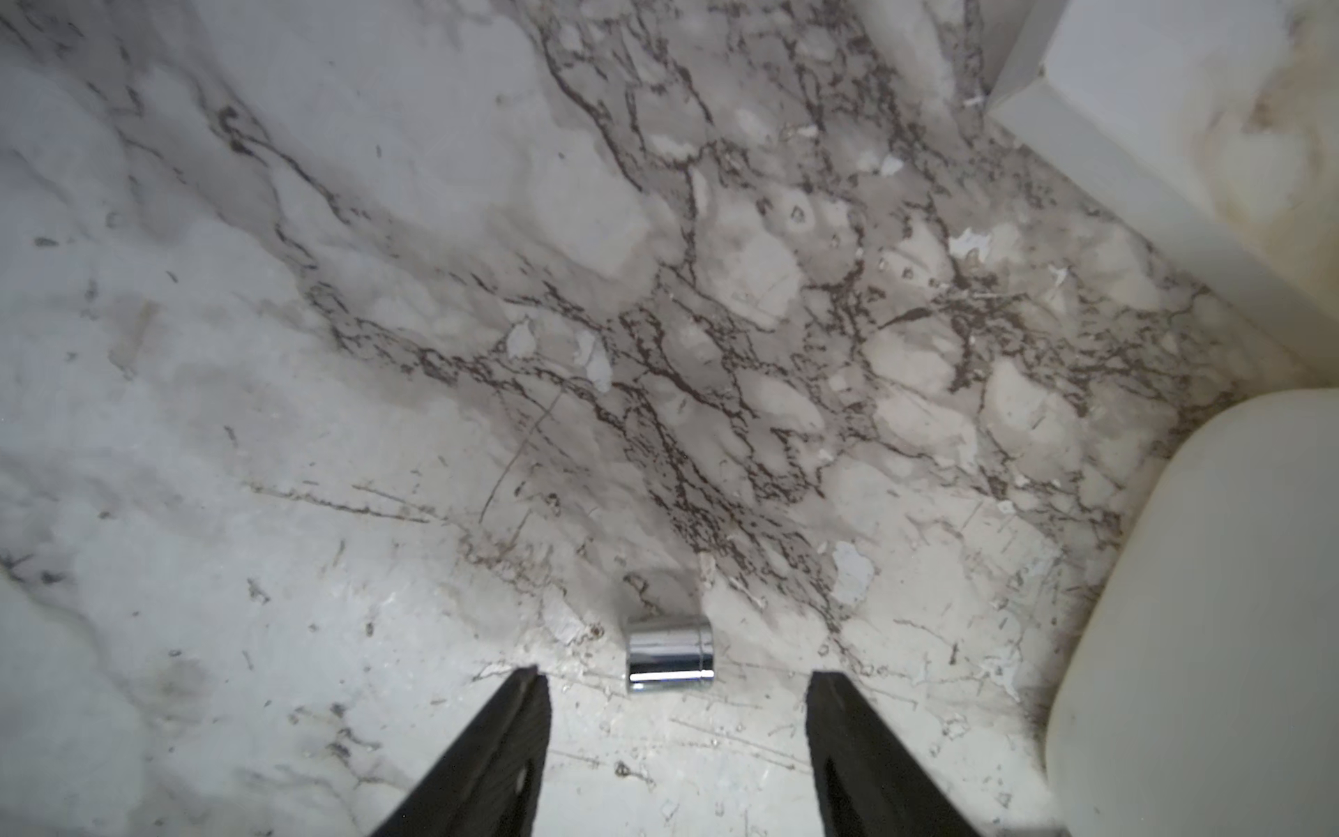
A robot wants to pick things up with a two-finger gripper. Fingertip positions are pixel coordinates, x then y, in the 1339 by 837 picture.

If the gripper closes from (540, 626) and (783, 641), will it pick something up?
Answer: Yes

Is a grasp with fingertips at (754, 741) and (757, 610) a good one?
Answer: No

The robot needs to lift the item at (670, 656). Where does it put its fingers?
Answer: [[666, 568], [668, 705]]

